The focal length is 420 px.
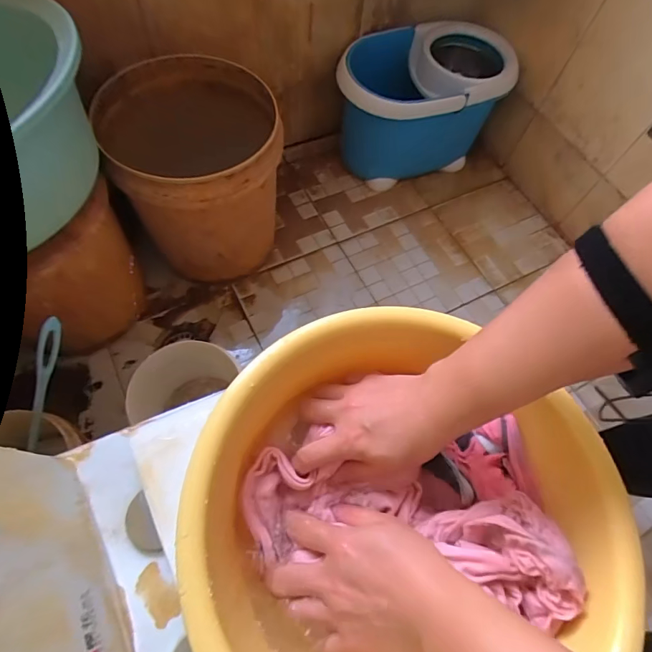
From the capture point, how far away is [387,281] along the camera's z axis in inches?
41.99

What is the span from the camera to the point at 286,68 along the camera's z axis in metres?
0.991

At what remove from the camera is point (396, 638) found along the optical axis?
0.293m

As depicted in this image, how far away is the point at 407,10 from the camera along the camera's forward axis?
989mm

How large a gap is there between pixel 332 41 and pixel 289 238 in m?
0.486

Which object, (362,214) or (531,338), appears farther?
(362,214)

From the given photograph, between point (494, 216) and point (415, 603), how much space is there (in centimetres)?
113.1

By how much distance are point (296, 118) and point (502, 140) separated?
590 mm

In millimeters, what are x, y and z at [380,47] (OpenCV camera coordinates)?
(135, -684, 1020)

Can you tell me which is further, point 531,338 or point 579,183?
point 579,183

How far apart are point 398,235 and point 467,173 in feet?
1.128

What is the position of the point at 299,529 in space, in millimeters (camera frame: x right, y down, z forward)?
(-22, 172, 350)

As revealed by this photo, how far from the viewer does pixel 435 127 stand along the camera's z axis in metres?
1.020

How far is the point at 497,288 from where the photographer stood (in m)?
1.098

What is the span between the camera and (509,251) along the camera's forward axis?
1.164m

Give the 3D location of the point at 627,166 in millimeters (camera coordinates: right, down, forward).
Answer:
(697, -369, 962)

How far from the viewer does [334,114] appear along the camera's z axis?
1.137m

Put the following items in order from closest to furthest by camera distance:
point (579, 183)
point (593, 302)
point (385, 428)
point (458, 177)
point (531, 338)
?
point (593, 302)
point (531, 338)
point (385, 428)
point (579, 183)
point (458, 177)

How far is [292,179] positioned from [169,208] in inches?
20.68

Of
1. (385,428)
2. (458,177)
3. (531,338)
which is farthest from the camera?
(458,177)

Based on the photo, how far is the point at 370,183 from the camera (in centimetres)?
118.0

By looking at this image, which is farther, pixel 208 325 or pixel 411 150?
pixel 411 150

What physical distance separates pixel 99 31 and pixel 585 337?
953 mm
